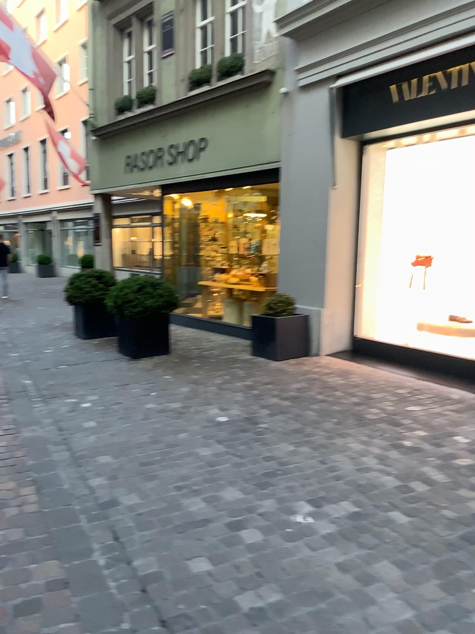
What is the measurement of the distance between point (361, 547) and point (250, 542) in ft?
1.61

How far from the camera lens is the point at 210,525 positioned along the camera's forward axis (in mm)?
2520

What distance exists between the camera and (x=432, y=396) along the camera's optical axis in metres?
4.53

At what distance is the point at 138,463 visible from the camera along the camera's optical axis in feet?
10.6

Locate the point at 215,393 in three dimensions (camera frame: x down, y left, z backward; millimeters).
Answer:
(746, 190, -4703)

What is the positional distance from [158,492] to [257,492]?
535mm

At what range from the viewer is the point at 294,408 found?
4309 millimetres

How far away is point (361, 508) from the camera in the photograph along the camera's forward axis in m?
2.68

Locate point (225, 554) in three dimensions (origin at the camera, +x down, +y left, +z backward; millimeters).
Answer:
(1053, 49, -2271)

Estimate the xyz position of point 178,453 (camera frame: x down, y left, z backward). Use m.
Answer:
(0.92, 0.38, -3.39)

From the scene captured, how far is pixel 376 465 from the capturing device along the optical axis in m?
3.19

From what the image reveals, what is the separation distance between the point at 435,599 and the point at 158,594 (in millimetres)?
1047

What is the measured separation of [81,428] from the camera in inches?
151

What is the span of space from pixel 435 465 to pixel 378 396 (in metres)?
1.39

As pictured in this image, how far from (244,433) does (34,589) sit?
6.34 ft

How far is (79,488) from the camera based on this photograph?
9.51 ft

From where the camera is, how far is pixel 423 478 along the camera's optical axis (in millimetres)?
3012
